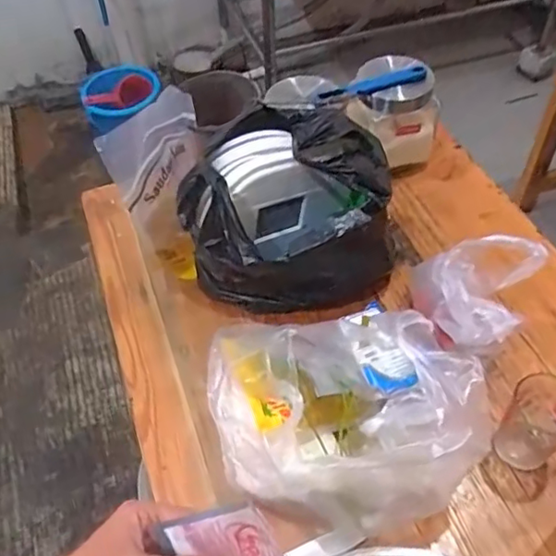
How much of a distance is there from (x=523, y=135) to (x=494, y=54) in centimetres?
33.0

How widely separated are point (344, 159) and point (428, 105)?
21.7 centimetres

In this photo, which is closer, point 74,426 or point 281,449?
point 281,449

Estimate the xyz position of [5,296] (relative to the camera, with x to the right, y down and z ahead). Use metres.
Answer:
(-0.868, 0.060, 1.880)

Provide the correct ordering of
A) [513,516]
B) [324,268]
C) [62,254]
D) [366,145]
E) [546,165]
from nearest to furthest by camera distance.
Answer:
[513,516]
[366,145]
[324,268]
[546,165]
[62,254]

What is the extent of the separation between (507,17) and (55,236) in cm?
179.2

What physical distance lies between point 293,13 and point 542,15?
90.9cm

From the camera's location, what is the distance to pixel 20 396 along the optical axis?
1650 millimetres

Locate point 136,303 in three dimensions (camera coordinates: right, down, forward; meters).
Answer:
(-0.187, 0.033, 0.779)

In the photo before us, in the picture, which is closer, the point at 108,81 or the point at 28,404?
the point at 28,404

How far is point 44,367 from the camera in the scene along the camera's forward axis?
5.540ft

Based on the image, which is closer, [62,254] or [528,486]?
[528,486]

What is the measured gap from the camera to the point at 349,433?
0.627 m

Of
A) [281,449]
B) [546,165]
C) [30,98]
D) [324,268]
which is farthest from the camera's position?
[30,98]

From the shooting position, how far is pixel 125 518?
0.404 meters

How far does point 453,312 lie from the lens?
1.927ft

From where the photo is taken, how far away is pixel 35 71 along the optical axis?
2416mm

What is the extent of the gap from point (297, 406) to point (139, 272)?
35.0 cm

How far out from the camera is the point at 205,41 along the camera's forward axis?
95.91 inches

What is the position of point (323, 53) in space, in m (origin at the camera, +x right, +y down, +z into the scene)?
(0.171, -0.840, 2.208)

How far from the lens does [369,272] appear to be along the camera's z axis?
744mm

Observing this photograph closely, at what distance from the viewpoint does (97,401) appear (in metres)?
1.553

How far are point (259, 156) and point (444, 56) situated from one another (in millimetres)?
1868
